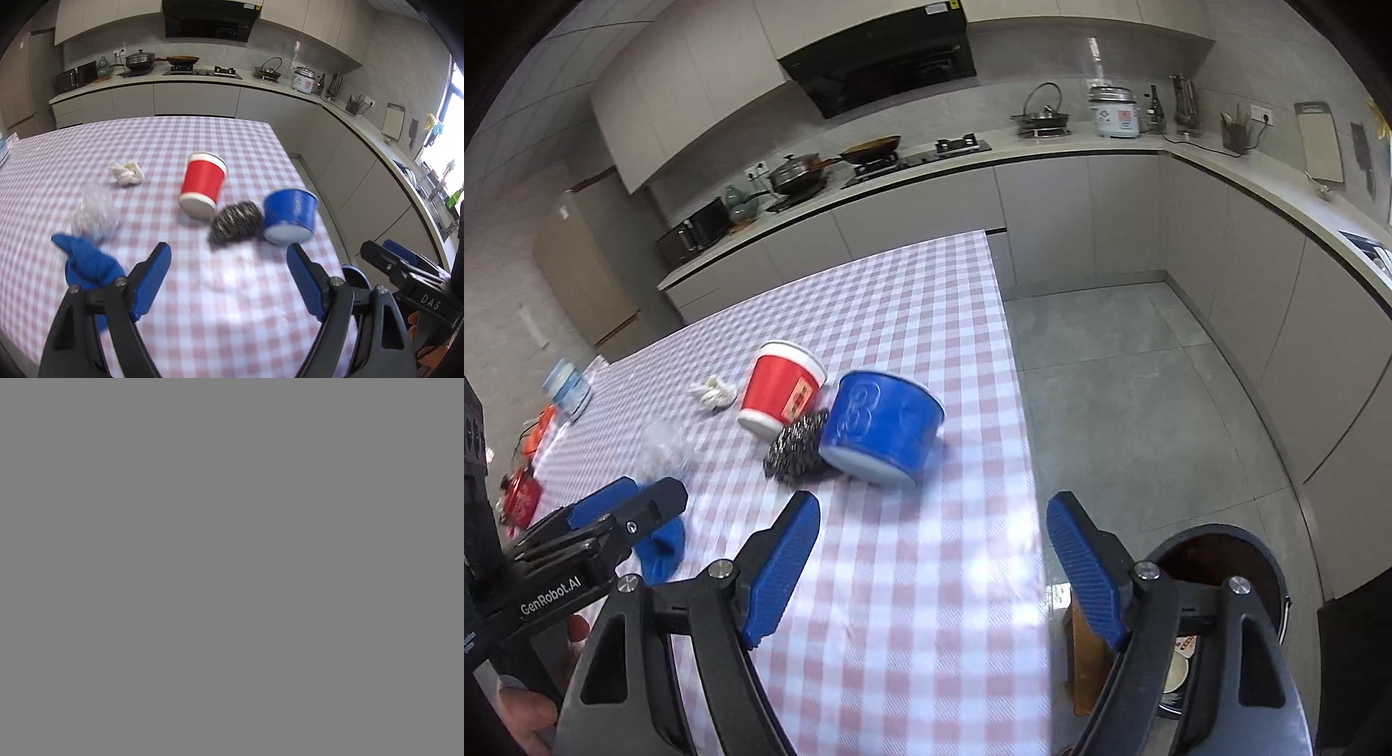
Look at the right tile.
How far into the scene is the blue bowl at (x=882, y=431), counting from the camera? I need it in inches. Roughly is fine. 8 in
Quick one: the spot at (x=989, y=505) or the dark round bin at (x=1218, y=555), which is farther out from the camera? The dark round bin at (x=1218, y=555)
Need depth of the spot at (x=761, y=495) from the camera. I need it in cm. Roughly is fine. 28 cm
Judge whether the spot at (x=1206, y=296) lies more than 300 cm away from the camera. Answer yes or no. No
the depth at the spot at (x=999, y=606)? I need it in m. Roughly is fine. 0.17 m
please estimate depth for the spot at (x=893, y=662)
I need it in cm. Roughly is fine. 16 cm
